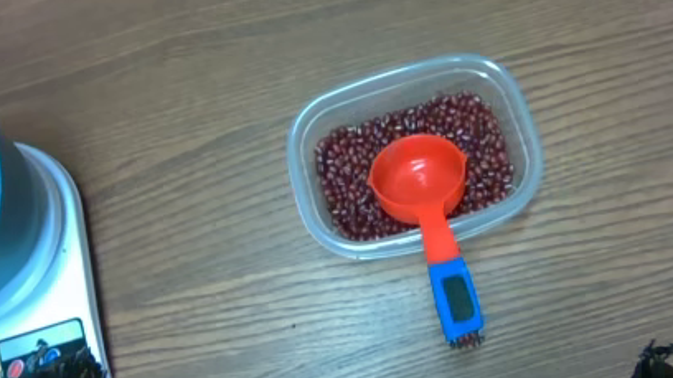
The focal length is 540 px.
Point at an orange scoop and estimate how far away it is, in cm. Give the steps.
Position in the image: (416, 179)
Edges: (379, 197), (459, 202)
Size in pixels = √((459 - 379)² + (202 - 197)²) = 80 px
True size ≈ 5.7 cm
Distance from the camera = focal length · true size / size in pixels = 540 · 5.7 / 80 = 38.5 cm
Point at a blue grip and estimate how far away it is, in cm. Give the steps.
Position in the image: (449, 274)
Edges: (438, 308), (478, 297)
Size in pixels = √((478 - 438)² + (308 - 297)²) = 41 px
True size ≈ 2.3 cm
Distance from the camera = focal length · true size / size in pixels = 540 · 2.3 / 41 = 30.3 cm
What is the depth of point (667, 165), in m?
0.400
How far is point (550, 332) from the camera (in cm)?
38.0
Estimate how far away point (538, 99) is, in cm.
42.3
